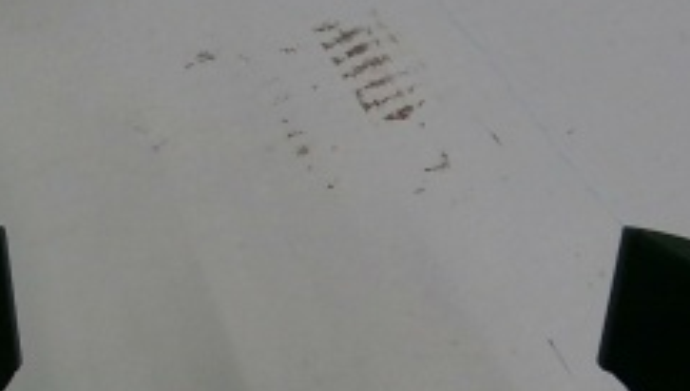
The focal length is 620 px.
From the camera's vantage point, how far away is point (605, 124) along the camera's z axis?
1.089ft

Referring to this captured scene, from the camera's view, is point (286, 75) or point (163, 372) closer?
point (163, 372)

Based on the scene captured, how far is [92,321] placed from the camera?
0.239 m

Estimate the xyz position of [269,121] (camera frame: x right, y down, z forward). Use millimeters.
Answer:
(-38, -36, 301)

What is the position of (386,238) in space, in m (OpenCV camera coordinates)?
(0.017, 0.019, 0.279)

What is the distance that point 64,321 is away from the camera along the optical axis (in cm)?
23.7

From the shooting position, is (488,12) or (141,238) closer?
(141,238)

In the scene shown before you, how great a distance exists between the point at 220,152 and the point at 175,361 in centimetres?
10.0

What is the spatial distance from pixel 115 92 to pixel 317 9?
0.393ft

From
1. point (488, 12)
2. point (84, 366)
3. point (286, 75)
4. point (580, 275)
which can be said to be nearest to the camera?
point (84, 366)

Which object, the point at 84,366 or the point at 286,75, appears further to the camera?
the point at 286,75

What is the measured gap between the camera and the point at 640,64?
14.06 inches

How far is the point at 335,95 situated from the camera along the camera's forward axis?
316mm

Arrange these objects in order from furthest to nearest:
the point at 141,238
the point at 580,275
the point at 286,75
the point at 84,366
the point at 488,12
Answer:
the point at 488,12 > the point at 286,75 > the point at 580,275 > the point at 141,238 > the point at 84,366

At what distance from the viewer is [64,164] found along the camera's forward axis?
272mm

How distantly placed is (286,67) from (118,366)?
0.170 metres

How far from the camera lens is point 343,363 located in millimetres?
247

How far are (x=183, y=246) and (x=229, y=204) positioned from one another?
0.095ft

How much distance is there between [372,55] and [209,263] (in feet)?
0.474

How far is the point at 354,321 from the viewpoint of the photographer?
0.257m

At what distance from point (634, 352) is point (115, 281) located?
0.205 meters

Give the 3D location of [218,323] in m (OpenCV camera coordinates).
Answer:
(-0.052, 0.052, 0.247)

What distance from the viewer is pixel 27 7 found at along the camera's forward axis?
31.6 cm
